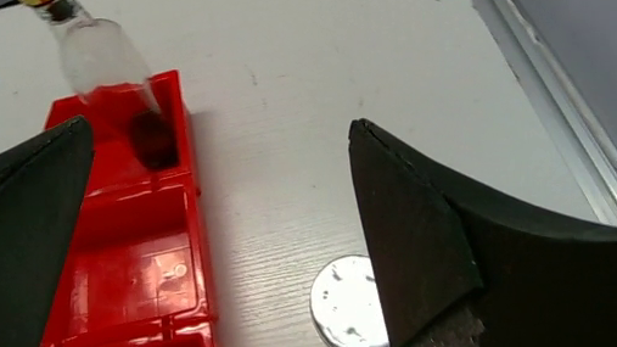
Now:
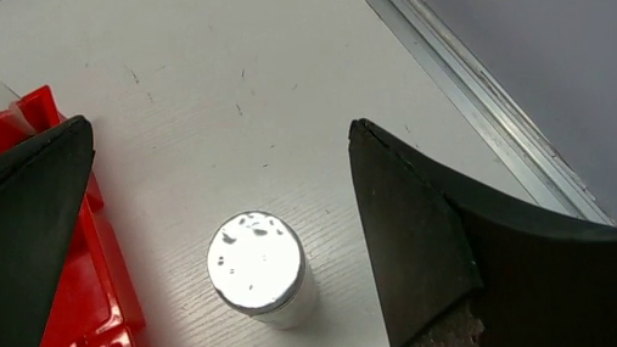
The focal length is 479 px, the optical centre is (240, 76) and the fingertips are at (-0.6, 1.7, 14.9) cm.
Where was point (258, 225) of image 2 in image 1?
[368, 272]
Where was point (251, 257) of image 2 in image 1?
[356, 301]
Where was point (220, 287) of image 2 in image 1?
[320, 321]
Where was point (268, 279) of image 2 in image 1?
[369, 328]
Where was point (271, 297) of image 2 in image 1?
[369, 346]
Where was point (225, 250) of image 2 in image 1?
[331, 285]
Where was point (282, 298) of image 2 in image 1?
out of view
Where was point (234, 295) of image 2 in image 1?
[332, 332]
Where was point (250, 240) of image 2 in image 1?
[358, 284]
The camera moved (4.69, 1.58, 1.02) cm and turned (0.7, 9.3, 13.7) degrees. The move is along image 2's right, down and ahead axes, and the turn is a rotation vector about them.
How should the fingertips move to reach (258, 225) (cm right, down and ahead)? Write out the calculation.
Match in image 1: (368, 272)
Lens distortion: small
With the camera's turn undone = (368, 272) rotated by (-0.7, -9.3, -13.7) degrees = (330, 246)
Disparity in x = 330 - 258 = 72 px
Pixels from centre = 330 - 240 = 90 px
Depth = (focal length * move right - pixels from centre * move ahead) / disparity = (479 * 4.69 - 90 * 1.02) / 72 = (2246.51 - 91.8) / 72 = 2154.71 / 72 = 29.9 cm
Right of the camera = (x - centre x) * depth / focal length = (258 - 240) * 29.9 / 479 = 1.1 cm
Down from the camera = (y - centre y) * depth / focal length = (225 - 76) * 29.9 / 479 = 9.3 cm
From the fingertips = (right, down, depth) - fingertips = (1.1, 9.3, 29.9) - (-0.6, 1.7, 14.9) = (1.7, 7.6, 15.0) cm
Would closing now pinch that exact spot? no
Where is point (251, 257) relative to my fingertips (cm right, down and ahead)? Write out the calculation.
Match in image 1: (356, 301)
Lens distortion: small
With the camera's turn undone = (356, 301) rotated by (-0.7, -9.3, -13.7) degrees = (326, 276)
Disparity in x = 326 - 251 = 75 px
Pixels from centre = 326 - 240 = 86 px
Depth = (focal length * move right - pixels from centre * move ahead) / disparity = (479 * 4.69 - 86 * 1.02) / 75 = (2246.51 - 87.72) / 75 = 2158.79 / 75 = 28.8 cm
Right of the camera = (x - centre x) * depth / focal length = (251 - 240) * 28.8 / 479 = 0.7 cm
Down from the camera = (y - centre y) * depth / focal length = (257 - 76) * 28.8 / 479 = 10.9 cm
From the fingertips = (right, down, depth) - fingertips = (0.7, 10.9, 28.8) - (-0.6, 1.7, 14.9) = (1.3, 9.2, 13.9) cm
Would closing now pinch that exact spot? no
